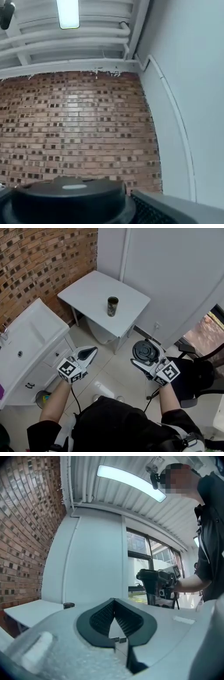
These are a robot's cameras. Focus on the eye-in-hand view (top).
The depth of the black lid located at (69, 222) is 6 centimetres.
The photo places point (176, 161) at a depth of 97 centimetres.
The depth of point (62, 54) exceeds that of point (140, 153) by 59 centimetres.
